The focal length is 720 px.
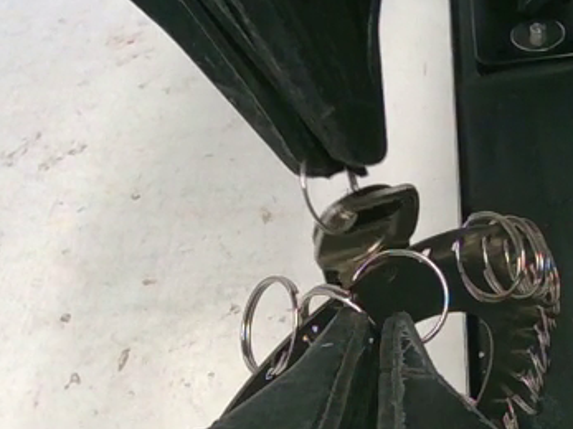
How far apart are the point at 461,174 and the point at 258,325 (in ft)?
0.409

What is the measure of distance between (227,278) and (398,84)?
0.150 meters

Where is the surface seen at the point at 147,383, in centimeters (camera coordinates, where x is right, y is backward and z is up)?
(-6.0, -32.6, -7.5)

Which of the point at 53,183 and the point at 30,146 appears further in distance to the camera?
the point at 30,146

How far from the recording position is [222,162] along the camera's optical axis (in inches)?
15.97

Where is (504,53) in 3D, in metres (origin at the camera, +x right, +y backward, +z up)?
(0.122, -0.389, 0.090)

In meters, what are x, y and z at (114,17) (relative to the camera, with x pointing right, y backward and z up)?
(-0.119, -0.537, 0.139)

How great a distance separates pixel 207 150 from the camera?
41.6 cm

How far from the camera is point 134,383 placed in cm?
32.8

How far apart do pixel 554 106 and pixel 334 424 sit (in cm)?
31.6

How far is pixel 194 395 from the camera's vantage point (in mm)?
315

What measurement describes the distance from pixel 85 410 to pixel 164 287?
66mm

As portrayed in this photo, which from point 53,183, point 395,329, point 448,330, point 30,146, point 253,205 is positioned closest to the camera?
point 395,329

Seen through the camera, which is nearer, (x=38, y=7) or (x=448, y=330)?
(x=448, y=330)

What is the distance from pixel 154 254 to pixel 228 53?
0.257 meters

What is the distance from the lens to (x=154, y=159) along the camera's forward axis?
0.425 meters

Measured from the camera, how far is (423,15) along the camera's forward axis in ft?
1.451

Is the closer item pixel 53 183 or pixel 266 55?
pixel 266 55

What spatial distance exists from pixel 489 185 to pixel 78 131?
25.7 centimetres

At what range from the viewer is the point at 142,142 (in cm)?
43.7

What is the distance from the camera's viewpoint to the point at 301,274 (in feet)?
1.114

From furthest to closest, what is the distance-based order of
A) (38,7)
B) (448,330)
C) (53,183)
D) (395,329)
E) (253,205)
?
(38,7)
(53,183)
(253,205)
(448,330)
(395,329)

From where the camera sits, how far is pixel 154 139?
1.427 ft
